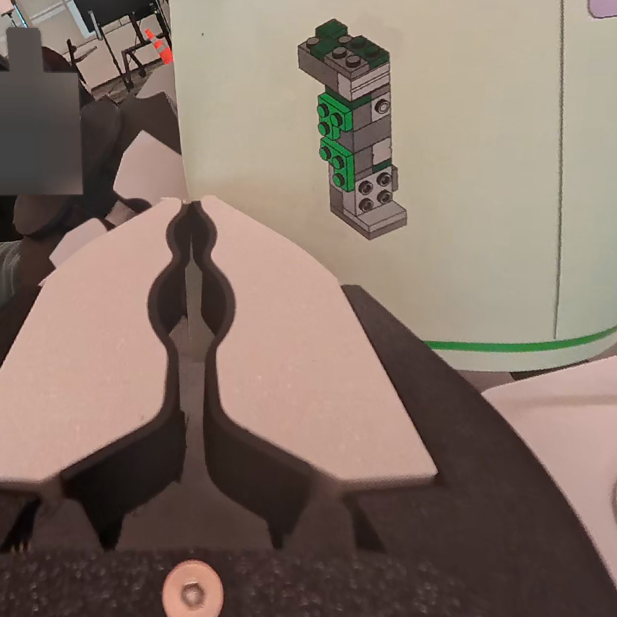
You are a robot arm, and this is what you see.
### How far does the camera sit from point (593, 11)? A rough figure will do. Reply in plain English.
Roughly 5 inches.

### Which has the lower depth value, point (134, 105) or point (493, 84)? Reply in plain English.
Closer: point (493, 84)

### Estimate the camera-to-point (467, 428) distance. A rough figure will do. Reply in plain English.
About 3 inches.

